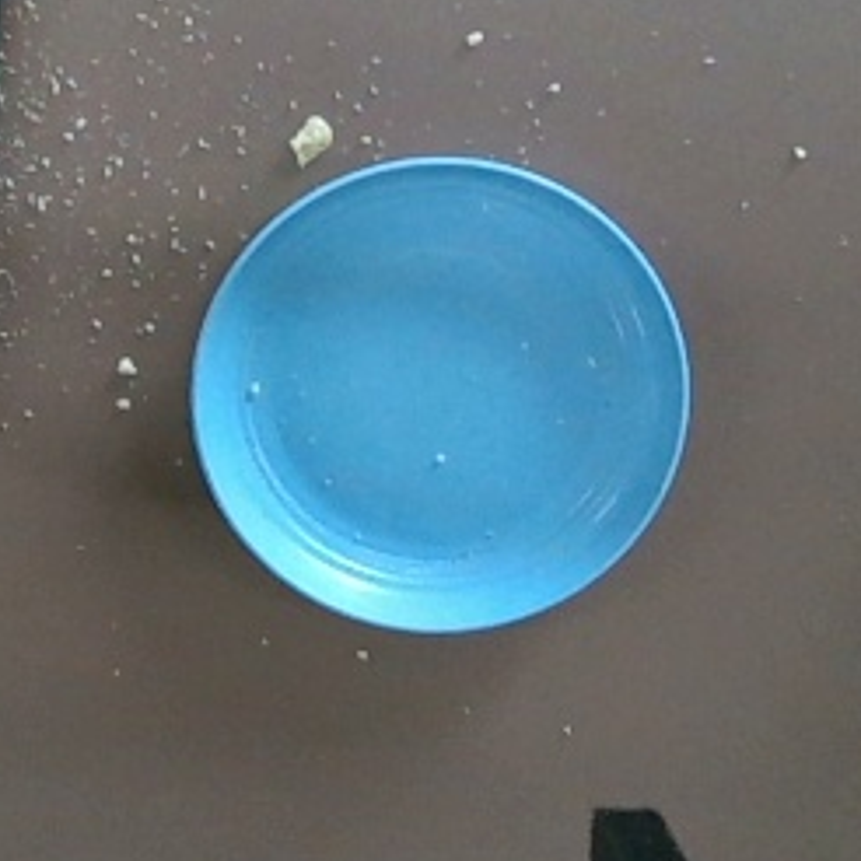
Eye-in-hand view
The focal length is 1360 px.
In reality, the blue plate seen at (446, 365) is 197 mm wide.
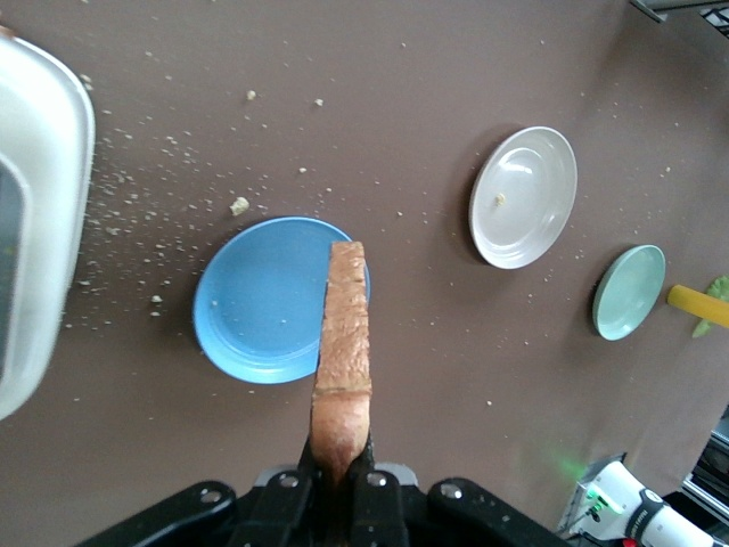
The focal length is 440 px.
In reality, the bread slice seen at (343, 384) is 16 mm wide.
